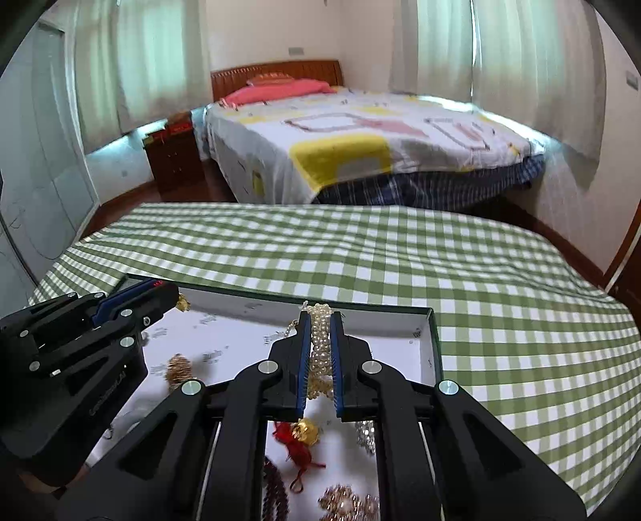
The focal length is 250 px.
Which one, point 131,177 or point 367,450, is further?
point 131,177

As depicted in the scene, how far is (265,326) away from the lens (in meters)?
0.21

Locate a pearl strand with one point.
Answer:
(322, 348)

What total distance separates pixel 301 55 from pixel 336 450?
2.86 meters

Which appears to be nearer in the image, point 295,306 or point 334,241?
point 295,306

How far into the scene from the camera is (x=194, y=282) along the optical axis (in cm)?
26.3

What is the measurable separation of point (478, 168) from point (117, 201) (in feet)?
9.22

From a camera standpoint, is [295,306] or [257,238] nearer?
[295,306]

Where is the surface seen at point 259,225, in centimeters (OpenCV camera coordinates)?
(-9.0, -4.8, 35.6)

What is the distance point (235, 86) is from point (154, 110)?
0.78 meters

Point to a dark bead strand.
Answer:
(276, 493)

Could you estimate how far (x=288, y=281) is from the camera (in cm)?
25.0

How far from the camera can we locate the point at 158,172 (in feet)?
5.40

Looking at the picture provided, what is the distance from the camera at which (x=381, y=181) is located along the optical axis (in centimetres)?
50.0

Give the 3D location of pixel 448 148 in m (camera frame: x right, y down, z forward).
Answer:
(0.348, -0.303, 0.566)

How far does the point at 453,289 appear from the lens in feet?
0.73

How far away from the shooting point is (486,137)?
29.54 inches

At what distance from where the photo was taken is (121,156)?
1.60 metres

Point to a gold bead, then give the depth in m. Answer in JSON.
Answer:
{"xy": [300, 435], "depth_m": 0.133}

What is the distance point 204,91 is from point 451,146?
2093 millimetres
